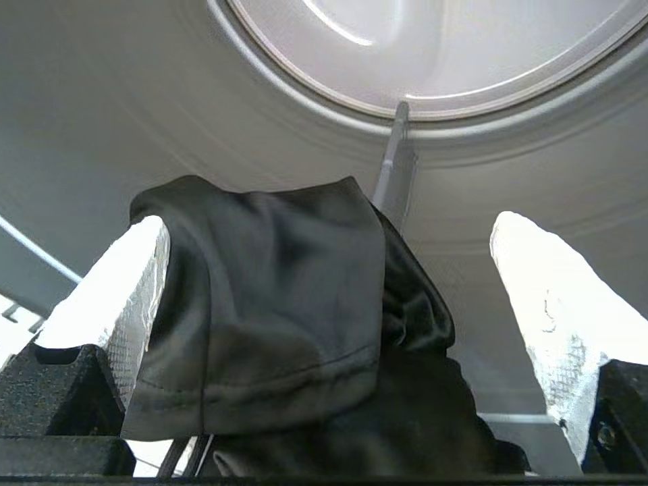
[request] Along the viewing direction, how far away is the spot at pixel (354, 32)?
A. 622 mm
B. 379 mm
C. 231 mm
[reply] A
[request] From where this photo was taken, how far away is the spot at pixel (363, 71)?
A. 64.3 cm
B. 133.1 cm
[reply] A
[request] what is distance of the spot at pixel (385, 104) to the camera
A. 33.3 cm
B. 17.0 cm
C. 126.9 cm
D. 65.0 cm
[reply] D
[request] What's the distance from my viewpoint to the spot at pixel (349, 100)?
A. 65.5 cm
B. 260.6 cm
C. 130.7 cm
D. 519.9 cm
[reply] A
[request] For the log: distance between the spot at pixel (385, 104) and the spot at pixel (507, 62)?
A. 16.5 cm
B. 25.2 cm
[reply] A
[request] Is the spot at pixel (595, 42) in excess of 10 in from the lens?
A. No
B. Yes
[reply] B
